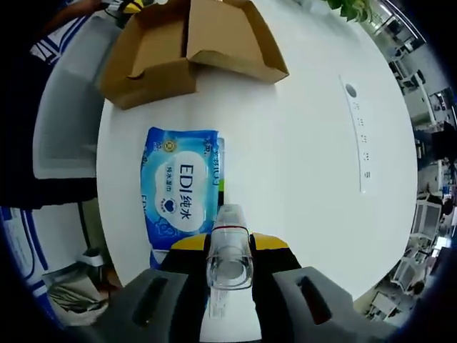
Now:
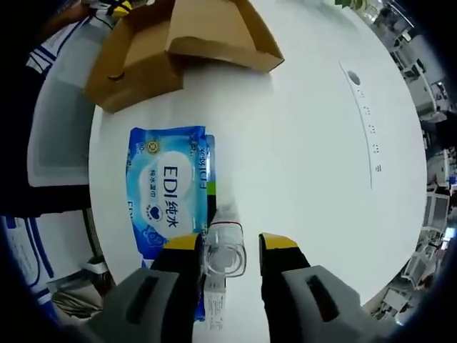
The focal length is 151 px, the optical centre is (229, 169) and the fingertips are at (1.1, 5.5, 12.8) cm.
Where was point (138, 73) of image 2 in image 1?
[157, 75]
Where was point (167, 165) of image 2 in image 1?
[184, 163]
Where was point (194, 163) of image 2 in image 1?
[208, 163]
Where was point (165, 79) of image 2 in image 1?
[181, 83]
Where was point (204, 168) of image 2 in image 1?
[217, 167]
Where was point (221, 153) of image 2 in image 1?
[229, 155]
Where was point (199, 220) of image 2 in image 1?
[210, 212]
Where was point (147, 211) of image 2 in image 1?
[161, 204]
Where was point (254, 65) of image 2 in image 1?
[262, 76]
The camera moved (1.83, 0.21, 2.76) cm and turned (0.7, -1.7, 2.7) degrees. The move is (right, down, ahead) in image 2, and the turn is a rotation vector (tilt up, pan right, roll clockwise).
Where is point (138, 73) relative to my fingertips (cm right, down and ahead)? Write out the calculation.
Same point in image 1: (157, 75)
Lens distortion: too large to triangulate
Estimated depth ~ 14.1 cm
Right of the camera ~ -11.9 cm
Down from the camera ~ -12.6 cm
Offset = (right, down, depth) - fingertips = (-11.9, -12.6, 14.1) - (1.1, 5.5, 12.8) = (-13.0, -18.1, 1.3) cm
Between the fingers? no
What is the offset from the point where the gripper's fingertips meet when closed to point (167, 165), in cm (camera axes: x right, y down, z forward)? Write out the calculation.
Same point in image 1: (184, 163)
Lens distortion: too large to triangulate
Estimated depth ~ 16.8 cm
Right of the camera ~ -7.3 cm
Down from the camera ~ -0.4 cm
Offset = (right, down, depth) - fingertips = (-7.3, -0.4, 16.8) - (1.1, 5.5, 12.8) = (-8.4, -5.9, 4.0) cm
Between the fingers? no
